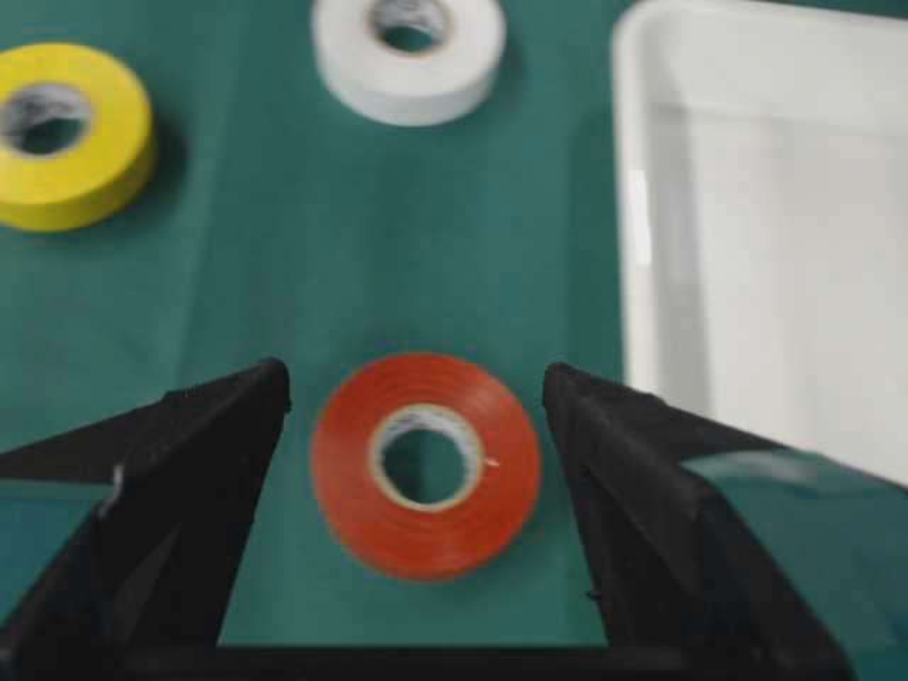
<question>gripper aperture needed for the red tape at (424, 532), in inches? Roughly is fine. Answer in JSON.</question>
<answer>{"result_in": 3}</answer>
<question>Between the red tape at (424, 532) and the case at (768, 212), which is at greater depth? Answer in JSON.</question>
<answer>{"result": "case"}</answer>
